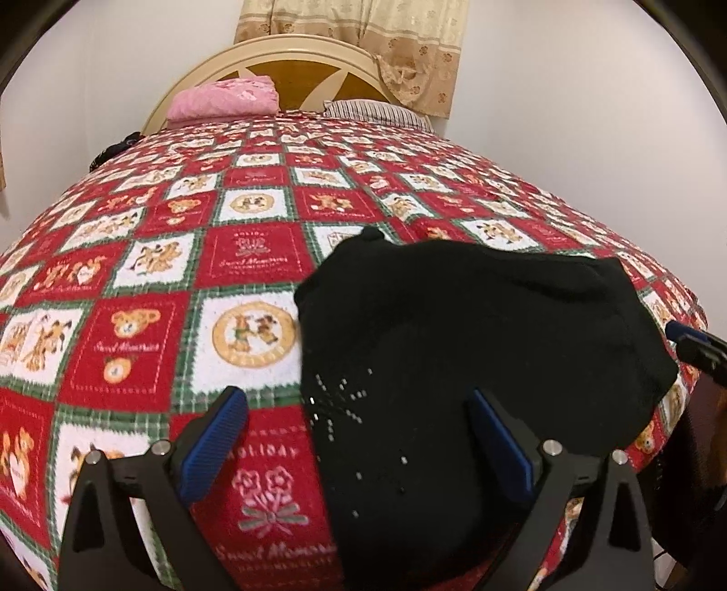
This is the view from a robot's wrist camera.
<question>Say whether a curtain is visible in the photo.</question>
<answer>Yes, a curtain is visible.</answer>
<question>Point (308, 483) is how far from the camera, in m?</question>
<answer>0.099 metres</answer>
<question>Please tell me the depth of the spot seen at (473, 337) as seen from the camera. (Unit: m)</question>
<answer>0.125 metres</answer>
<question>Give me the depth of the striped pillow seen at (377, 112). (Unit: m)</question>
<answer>1.197 metres</answer>
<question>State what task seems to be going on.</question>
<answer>A black piece of fabric is being handled on a bed, perhaps to fold it or lay it out.</answer>
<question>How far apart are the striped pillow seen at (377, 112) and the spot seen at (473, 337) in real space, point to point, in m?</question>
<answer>1.512 metres</answer>
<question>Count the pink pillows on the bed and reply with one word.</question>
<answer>One</answer>
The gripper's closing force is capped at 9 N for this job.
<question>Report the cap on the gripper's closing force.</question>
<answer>9 N</answer>
